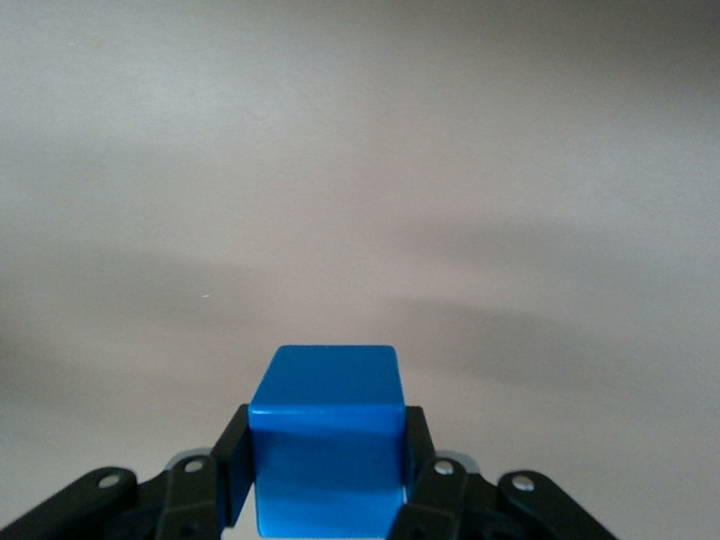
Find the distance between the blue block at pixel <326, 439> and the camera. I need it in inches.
5.2 inches
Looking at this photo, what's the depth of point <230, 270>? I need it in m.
0.362 meters
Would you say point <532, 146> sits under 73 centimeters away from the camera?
yes
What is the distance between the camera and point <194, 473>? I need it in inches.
4.4 inches
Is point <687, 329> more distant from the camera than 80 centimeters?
no
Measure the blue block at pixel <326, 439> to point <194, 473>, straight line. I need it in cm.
3.9 centimeters
